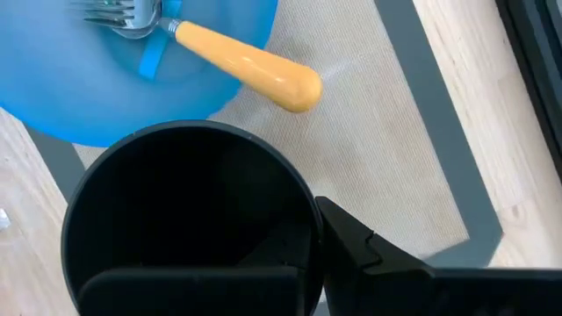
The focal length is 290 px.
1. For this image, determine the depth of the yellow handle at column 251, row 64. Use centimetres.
11.7cm
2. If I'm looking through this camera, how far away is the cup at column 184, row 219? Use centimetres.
13.1cm
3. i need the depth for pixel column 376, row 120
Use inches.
8.1in
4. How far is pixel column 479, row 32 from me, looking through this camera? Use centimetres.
19.7cm
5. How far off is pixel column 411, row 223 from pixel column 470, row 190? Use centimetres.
5.0cm
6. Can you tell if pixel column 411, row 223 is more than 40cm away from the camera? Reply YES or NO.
NO
